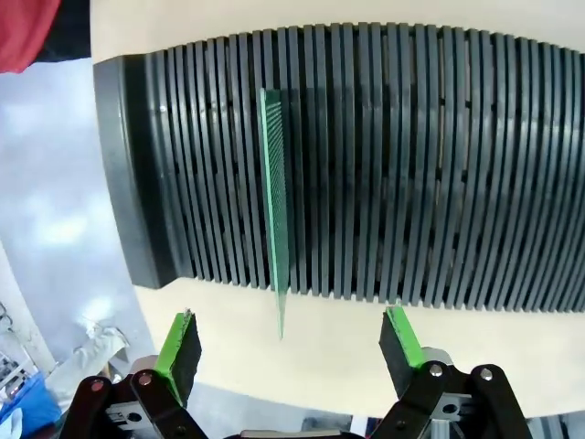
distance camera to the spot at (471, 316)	222 millimetres
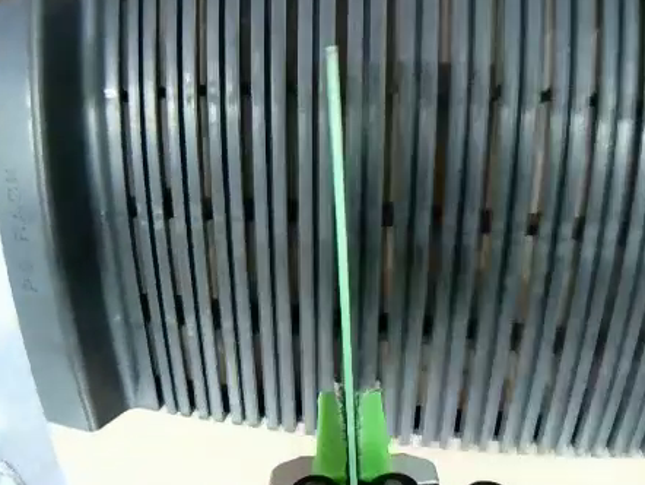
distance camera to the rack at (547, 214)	158 millimetres
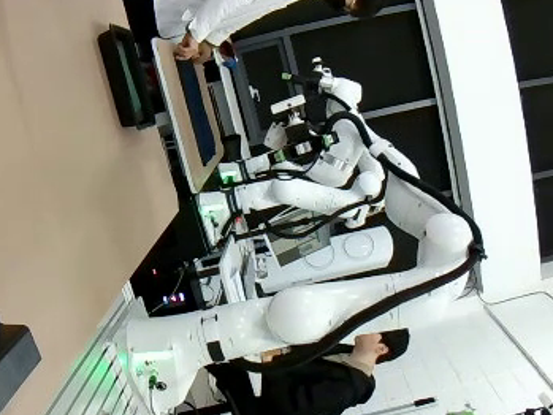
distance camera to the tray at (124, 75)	916 millimetres
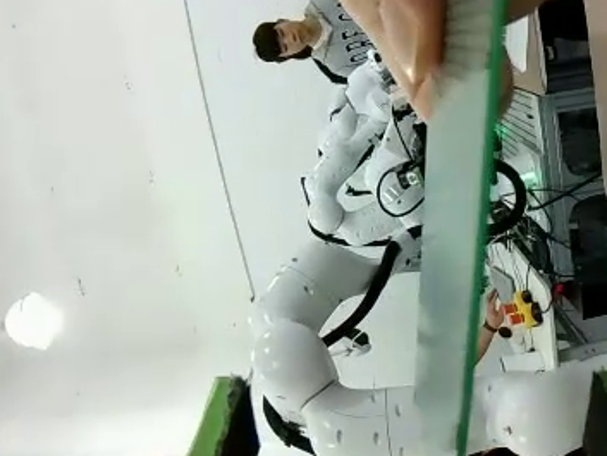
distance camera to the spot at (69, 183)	5252 millimetres
